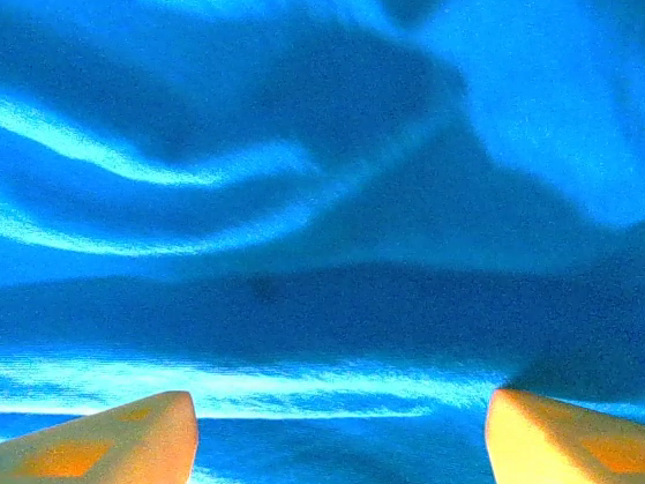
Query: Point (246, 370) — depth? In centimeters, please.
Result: Its depth is about 10.2 cm.
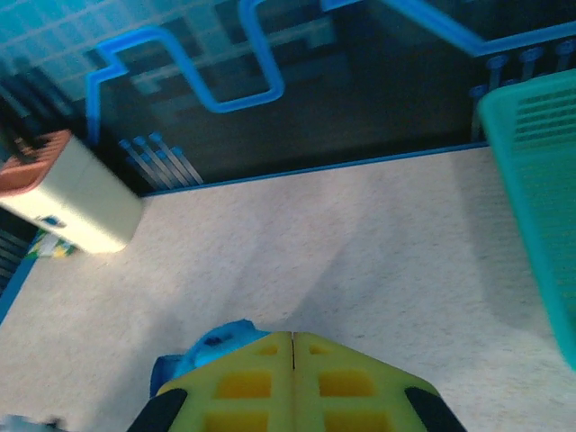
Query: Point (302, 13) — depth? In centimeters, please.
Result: Its depth is about 42.1 cm.
